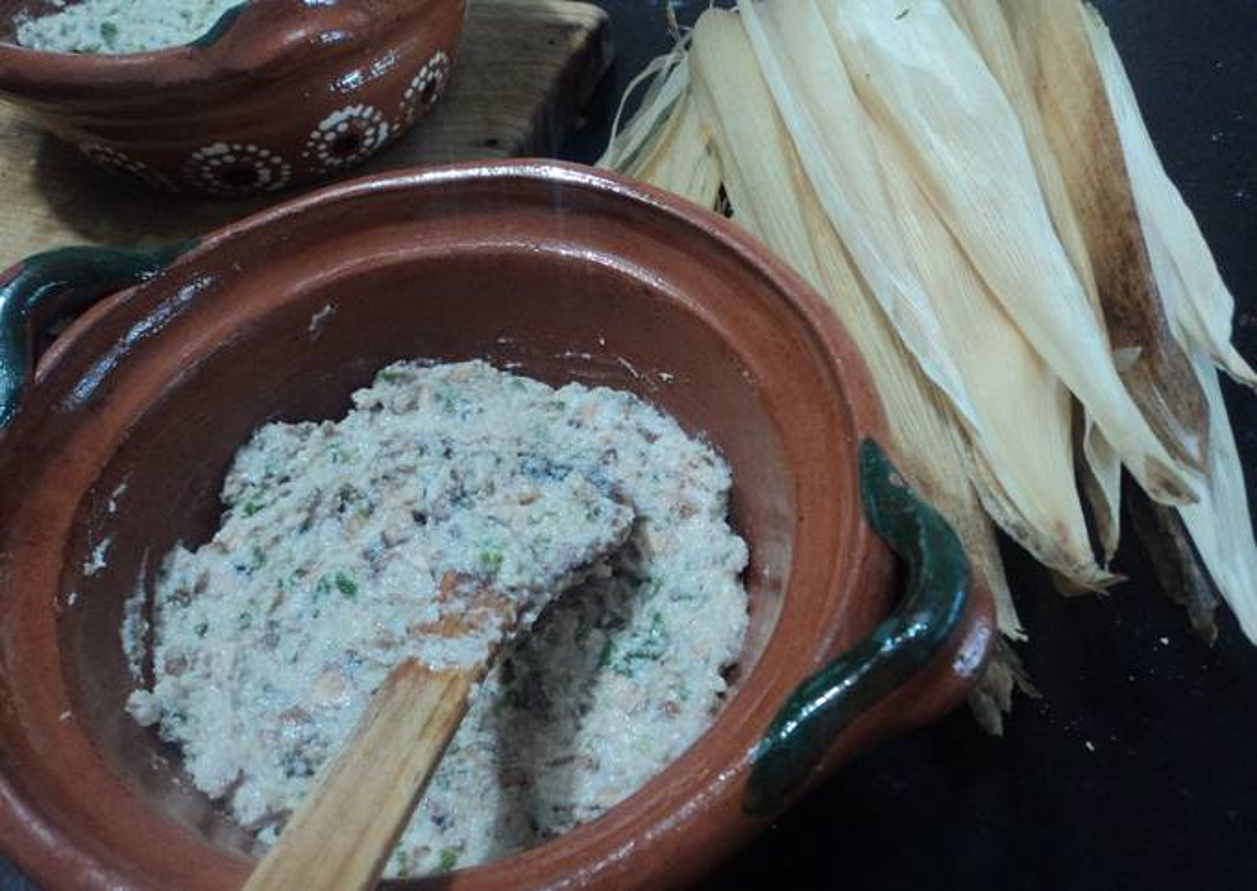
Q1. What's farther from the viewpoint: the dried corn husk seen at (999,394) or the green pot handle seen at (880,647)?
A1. The dried corn husk

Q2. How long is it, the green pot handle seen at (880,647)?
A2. About 0.079 metres

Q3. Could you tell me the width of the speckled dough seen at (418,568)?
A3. About 0.173 metres

